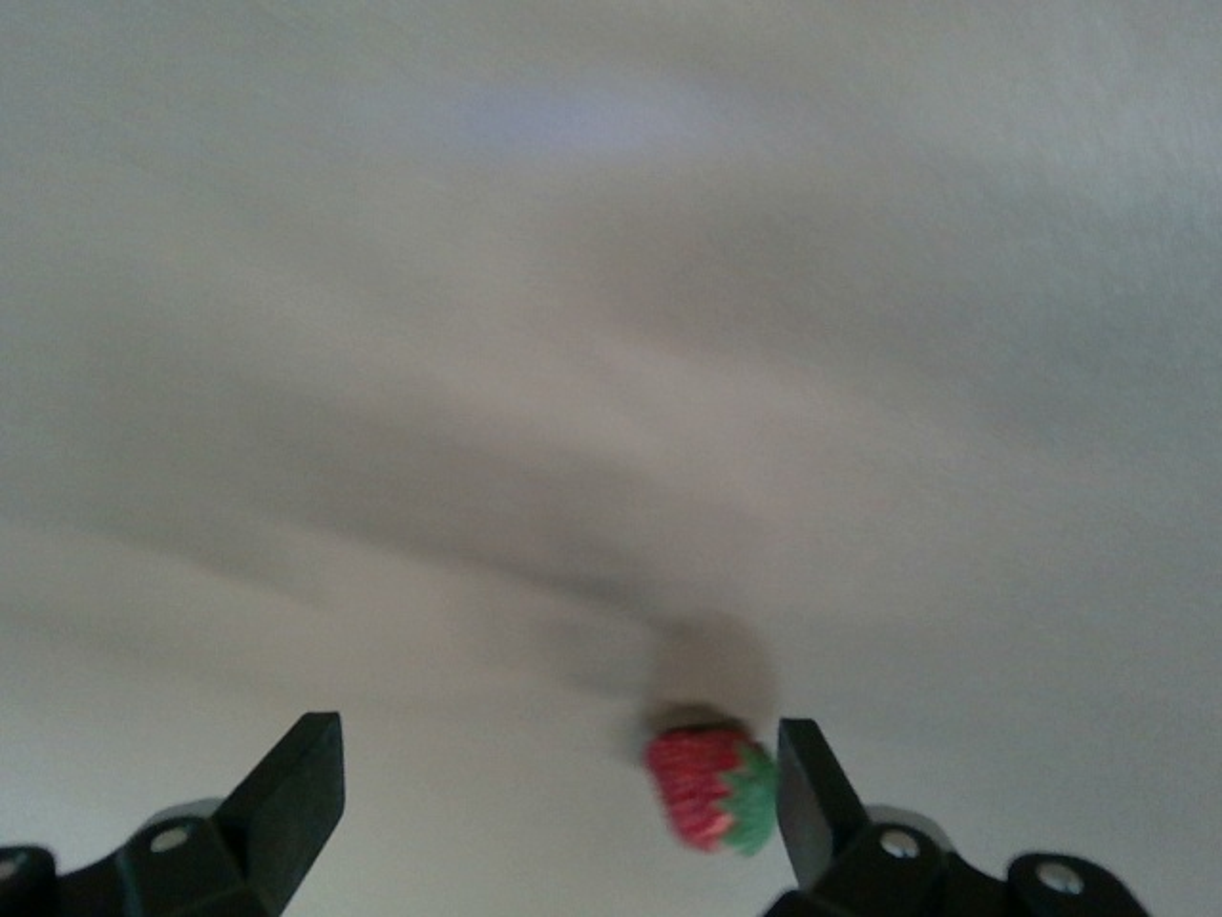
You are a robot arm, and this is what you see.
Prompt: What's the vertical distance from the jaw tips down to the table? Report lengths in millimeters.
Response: about 38 mm

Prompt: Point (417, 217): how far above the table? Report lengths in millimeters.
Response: about 0 mm

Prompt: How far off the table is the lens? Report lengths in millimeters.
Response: about 153 mm

